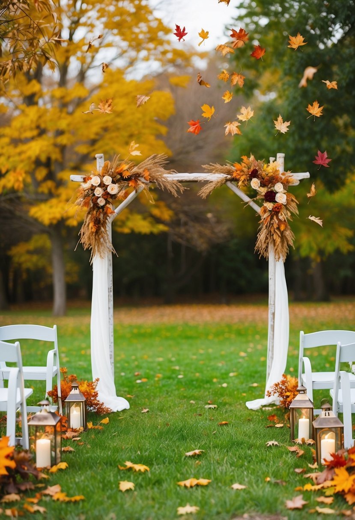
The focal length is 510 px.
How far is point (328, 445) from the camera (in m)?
3.65
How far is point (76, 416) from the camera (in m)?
4.71
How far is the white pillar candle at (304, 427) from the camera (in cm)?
437.1
